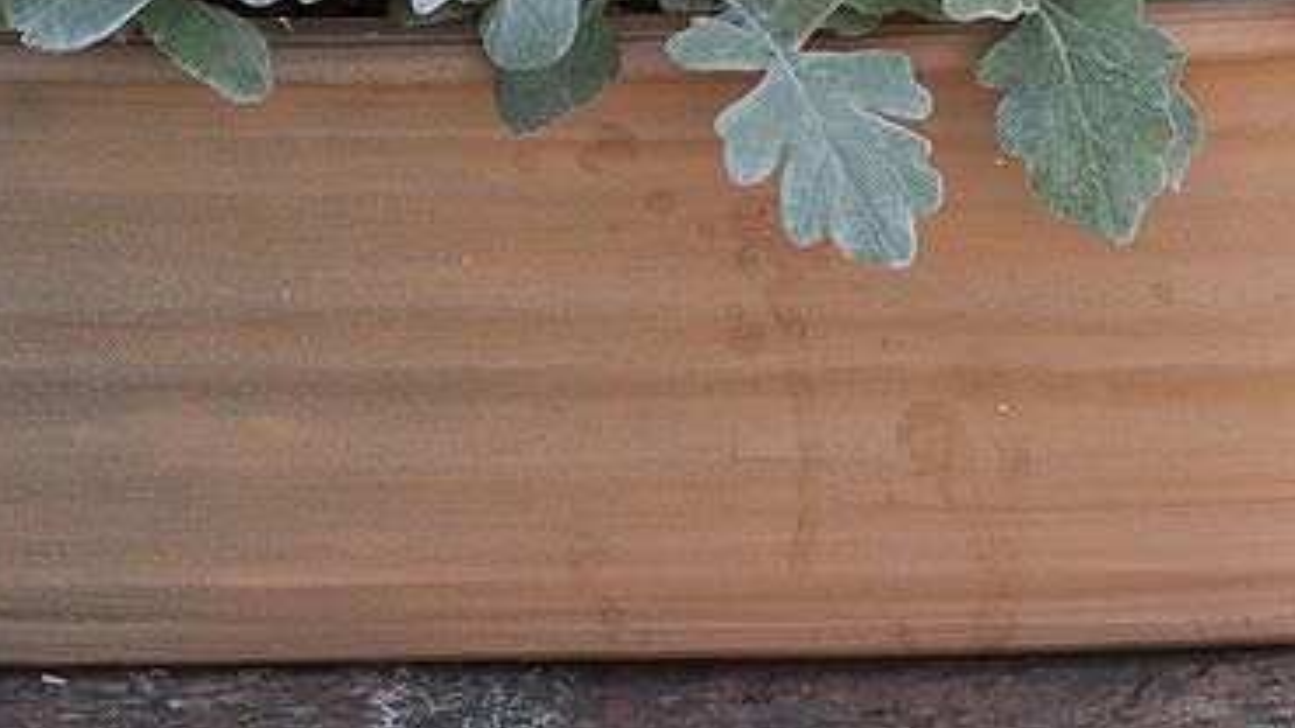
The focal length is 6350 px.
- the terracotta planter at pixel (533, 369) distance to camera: 117.7 cm.
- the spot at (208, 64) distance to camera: 115.0 cm.
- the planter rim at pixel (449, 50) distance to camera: 116.0 cm.
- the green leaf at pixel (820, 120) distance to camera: 113.2 cm.
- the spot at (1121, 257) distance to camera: 117.5 cm.
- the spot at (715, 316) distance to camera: 117.2 cm.
